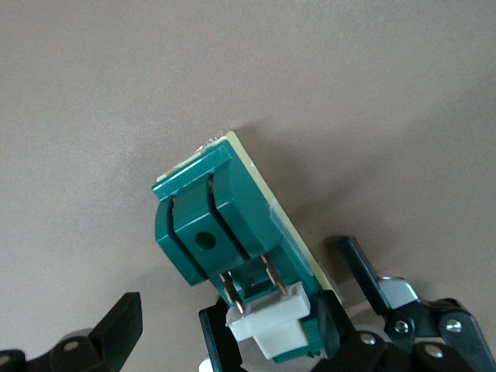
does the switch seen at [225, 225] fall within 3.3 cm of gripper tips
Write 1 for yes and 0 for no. 0
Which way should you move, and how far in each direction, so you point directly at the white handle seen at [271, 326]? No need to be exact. right 2 cm and down 0 cm
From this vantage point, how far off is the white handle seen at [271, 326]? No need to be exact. approximately 14 cm
